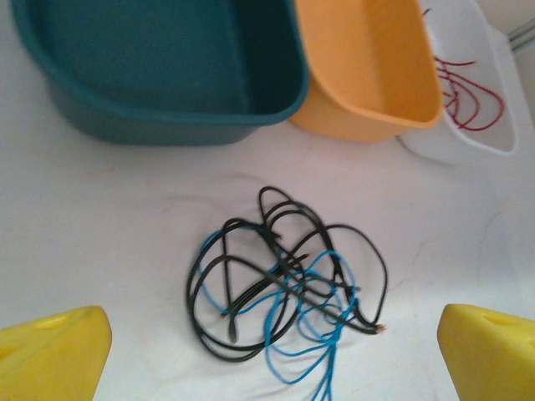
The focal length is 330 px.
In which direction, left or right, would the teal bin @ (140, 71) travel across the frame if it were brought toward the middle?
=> right
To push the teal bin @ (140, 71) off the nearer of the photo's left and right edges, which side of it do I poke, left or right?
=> right
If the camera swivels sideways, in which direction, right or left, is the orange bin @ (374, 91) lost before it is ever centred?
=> left
